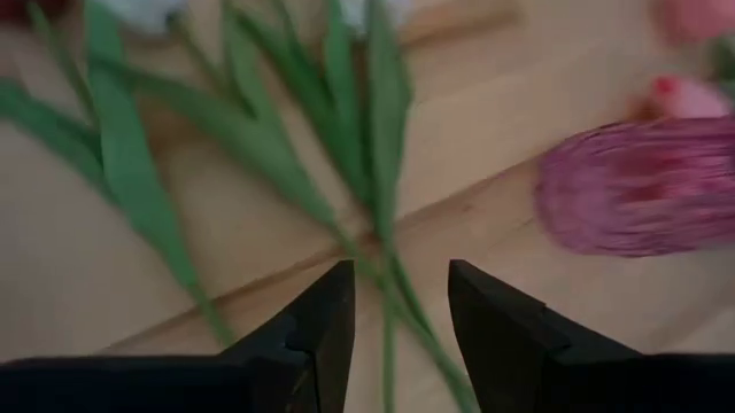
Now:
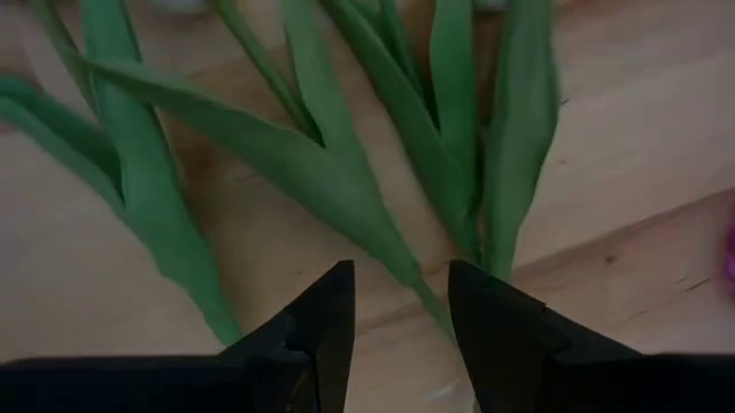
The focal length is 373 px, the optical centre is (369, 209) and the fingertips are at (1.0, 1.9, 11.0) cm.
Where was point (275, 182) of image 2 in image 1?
[221, 150]
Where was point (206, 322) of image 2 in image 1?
[171, 275]
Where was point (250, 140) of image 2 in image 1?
[205, 115]
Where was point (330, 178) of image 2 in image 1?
[261, 146]
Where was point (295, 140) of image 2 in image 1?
[237, 114]
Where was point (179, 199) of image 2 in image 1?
[152, 162]
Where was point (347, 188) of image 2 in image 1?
[274, 153]
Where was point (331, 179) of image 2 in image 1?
[262, 147]
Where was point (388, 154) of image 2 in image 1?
[302, 135]
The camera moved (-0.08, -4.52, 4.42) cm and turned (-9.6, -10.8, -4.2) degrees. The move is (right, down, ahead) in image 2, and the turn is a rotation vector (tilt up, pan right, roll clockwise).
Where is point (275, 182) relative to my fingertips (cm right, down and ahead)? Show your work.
In image 1: (221, 150)
Lens distortion: small
With the camera's turn undone = (221, 150) rotated by (9.6, 10.8, 4.2) degrees = (300, 80)
Disparity in y = 80 − 182 = -102 px
Pixels from centre = 80 − 209 = -129 px
Depth = (focal length × move down − pixels from centre × move ahead) / disparity = (373 × (-4.52) − (-129) × 4.42) / (-102) = (-1685.96 − (-570.18)) / (-102) = -1115.78 / (-102) = 10.9 cm
Right of the camera = (x − centre x) × depth / focal length = (275 − 369) × 10.9 / 373 = -2.7 cm
Down from the camera = (y − centre y) × depth / focal length = (182 − 209) × 10.9 / 373 = -0.8 cm
Offset = (right, down, depth) − fingertips = (-2.7, -0.8, 10.9) − (1.0, 1.9, 11.0) = (-3.7, -2.7, -0.1) cm
If I closed now, would that point be between the fingertips? no
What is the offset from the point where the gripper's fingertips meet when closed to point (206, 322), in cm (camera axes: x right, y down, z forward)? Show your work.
In image 1: (171, 275)
Lens distortion: small
With the camera's turn undone = (171, 275) rotated by (9.6, 10.8, 4.2) degrees = (254, 198)
Disparity in y = 198 − 322 = -124 px
Pixels from centre = 198 − 209 = -11 px
Depth = (focal length × move down − pixels from centre × move ahead) / disparity = (373 × (-4.52) − (-11) × 4.42) / (-124) = (-1685.96 − (-48.62)) / (-124) = -1637.34 / (-124) = 13.2 cm
Right of the camera = (x − centre x) × depth / focal length = (206 − 369) × 13.2 / 373 = -5.8 cm
Down from the camera = (y − centre y) × depth / focal length = (322 − 209) × 13.2 / 373 = 4.0 cm
Offset = (right, down, depth) − fingertips = (-5.8, 4.0, 13.2) − (1.0, 1.9, 11.0) = (-6.8, 2.1, 2.2) cm
If I closed now, would that point be between the fingertips? no
